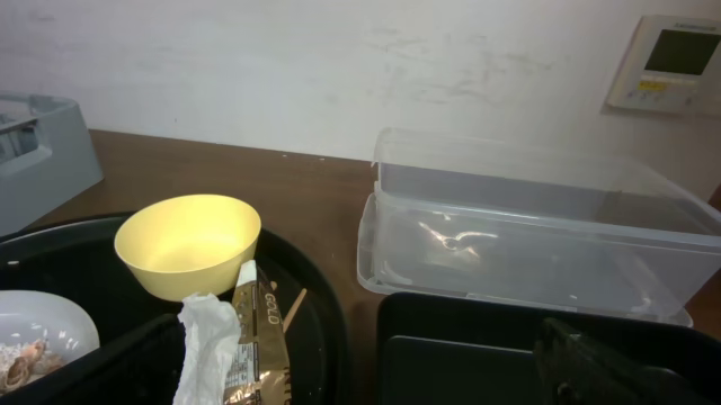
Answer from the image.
<question>How far is the gold-brown wrapper laterally from where the fingertips are in metres?</question>
<answer>0.060 m to the left, roughly.</answer>
<question>How far left or right of the fingertips is the white napkin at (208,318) in metres?</question>
<answer>Should be 0.090 m to the left.</answer>
<question>How far apart are the jaw tips and the shallow black tray at (71,268) in metres?</question>
<answer>The gap is 0.364 m.</answer>
<question>In the direction the gripper is pointing, how far off is the white napkin in metres?</question>
<answer>0.098 m forward.</answer>
<question>What's the distance between the gripper's fingertips and the yellow bowl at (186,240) in metres?</question>
<answer>The fingertips are 0.325 m from the yellow bowl.</answer>
<question>What is the remaining forward travel for the fingers to reach the gold-brown wrapper in metres?</question>
<answer>About 0.085 m.</answer>
